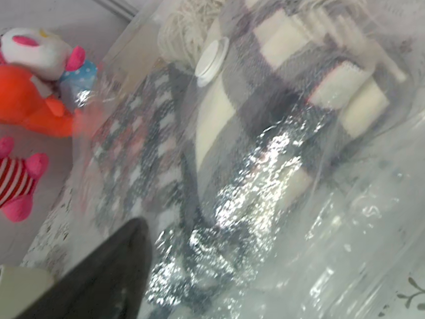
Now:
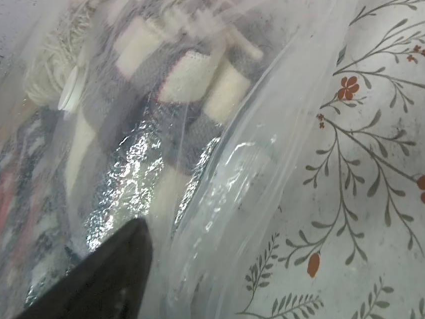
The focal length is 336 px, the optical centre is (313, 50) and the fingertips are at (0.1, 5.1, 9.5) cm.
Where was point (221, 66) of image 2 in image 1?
[367, 81]
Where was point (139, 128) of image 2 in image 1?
[285, 122]
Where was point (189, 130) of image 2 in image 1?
[324, 135]
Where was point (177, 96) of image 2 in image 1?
[330, 103]
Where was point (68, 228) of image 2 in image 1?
[197, 190]
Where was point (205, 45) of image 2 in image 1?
[358, 58]
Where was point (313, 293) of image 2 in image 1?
out of view
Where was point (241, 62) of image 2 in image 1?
[385, 81]
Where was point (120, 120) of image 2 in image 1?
[266, 108]
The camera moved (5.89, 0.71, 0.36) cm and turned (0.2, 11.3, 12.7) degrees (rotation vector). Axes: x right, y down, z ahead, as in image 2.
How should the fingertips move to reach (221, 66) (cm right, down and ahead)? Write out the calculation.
Same point in image 1: (367, 81)
Lens distortion: small
Corrected for the turn = (367, 81) rotated by (-0.2, -11.3, -12.7) degrees = (306, 77)
Disparity in x = 306 − 221 = 85 px
Pixels from centre = 306 − 313 = -7 px
Depth = (focal length × move right − pixels from centre × move ahead) ÷ disparity = (336 × 5.89 − (-7) × 0.36) ÷ 85 = (1979.04 − (-2.52)) ÷ 85 = 1981.56 ÷ 85 = 23.3 cm
Right of the camera = (x − centre x) × depth ÷ focal length = (221 − 313) × 23.3 ÷ 336 = -6.4 cm
Down from the camera = (y − centre y) × depth ÷ focal length = (66 − 50) × 23.3 ÷ 336 = 1.1 cm
Offset = (right, down, depth) − fingertips = (-6.4, 1.1, 23.3) − (0.1, 5.1, 9.5) = (-6.5, -4.0, 13.8) cm
Between the fingers? no
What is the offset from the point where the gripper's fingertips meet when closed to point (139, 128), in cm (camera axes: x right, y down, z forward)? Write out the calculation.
Same point in image 1: (285, 122)
Lens distortion: small
Corrected for the turn = (285, 122) rotated by (-0.2, -11.3, -12.7) degrees = (234, 138)
Disparity in x = 234 − 139 = 95 px
Pixels from centre = 234 − 313 = -79 px
Depth = (focal length × move right − pixels from centre × move ahead) ÷ disparity = (336 × 5.89 − (-79) × 0.36) ÷ 95 = (1979.04 − (-28.44)) ÷ 95 = 2007.48 ÷ 95 = 21.1 cm
Right of the camera ≈ -10.9 cm
Down from the camera ≈ 4.6 cm
Offset = (right, down, depth) − fingertips = (-10.9, 4.6, 21.1) − (0.1, 5.1, 9.5) = (-11.0, -0.5, 11.6) cm
Between the fingers? no
